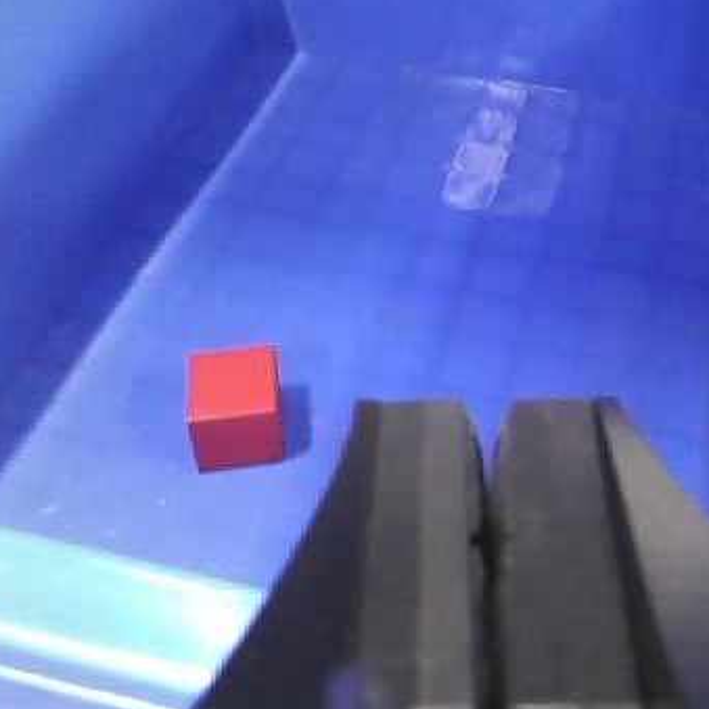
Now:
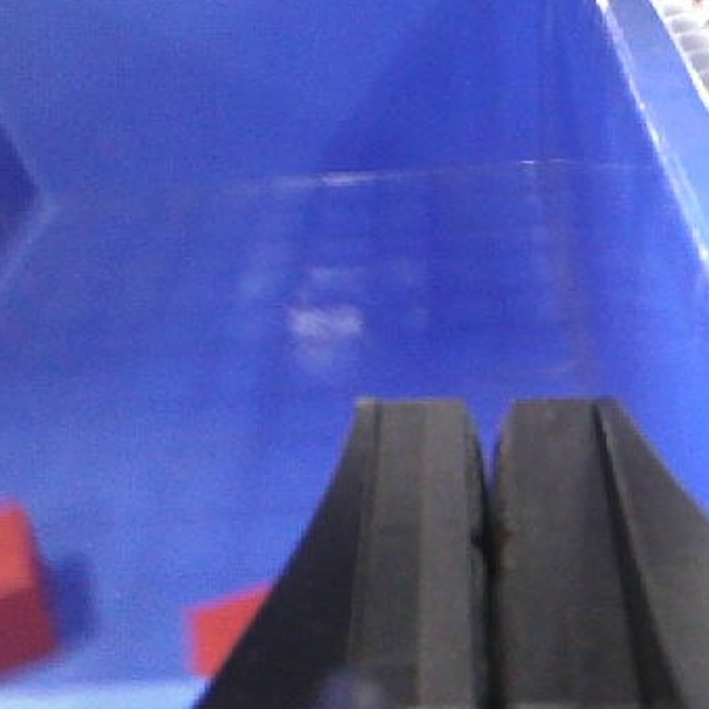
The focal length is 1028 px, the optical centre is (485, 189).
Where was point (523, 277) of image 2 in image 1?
[688, 233]
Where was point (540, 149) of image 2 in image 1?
out of view
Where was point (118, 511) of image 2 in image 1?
[334, 357]
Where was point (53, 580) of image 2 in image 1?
[287, 403]
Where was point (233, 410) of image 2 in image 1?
[428, 295]
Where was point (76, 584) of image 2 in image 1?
[301, 408]
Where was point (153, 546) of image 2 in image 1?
[357, 394]
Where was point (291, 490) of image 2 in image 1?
[464, 377]
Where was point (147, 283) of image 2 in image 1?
[374, 156]
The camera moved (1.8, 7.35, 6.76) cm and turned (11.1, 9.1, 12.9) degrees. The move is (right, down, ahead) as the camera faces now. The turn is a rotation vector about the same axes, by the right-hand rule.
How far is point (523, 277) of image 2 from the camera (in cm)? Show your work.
Match in image 1: (688, 233)
Lens distortion: small
Without the rotation = (688, 233) rotated by (-11.1, -9.1, -12.9) degrees = (553, 404)
Parallax in y = 404 - 277 = 127 px
Pixels from centre = 404 - 189 = 215 px
Depth = (focal length * move down - pixels from centre * move ahead) / parallax = (1028 * 7.35 - 215 * 6.76) / 127 = (7555.8 - 1453.4) / 127 = 6102.4 / 127 = 48.1 cm
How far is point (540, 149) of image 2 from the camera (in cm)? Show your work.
Match in image 1: out of view, so can't triangulate
Depth: about 57.5 cm
